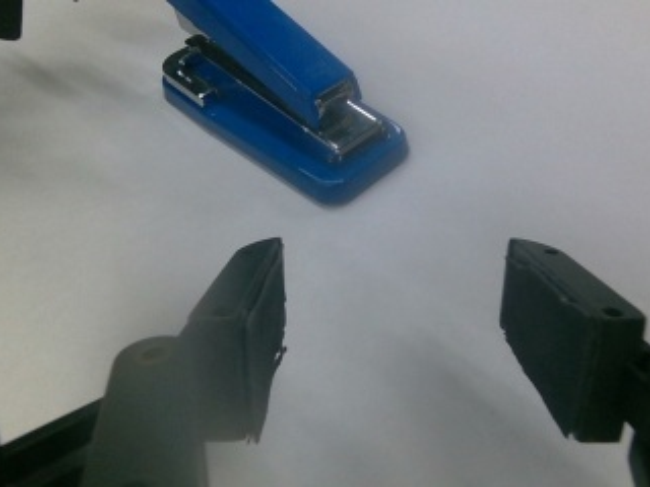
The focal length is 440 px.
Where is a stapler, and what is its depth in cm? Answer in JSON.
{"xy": [281, 96], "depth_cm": 17.3}
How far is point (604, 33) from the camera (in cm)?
24.2
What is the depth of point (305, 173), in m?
0.17
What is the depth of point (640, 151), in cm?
18.3
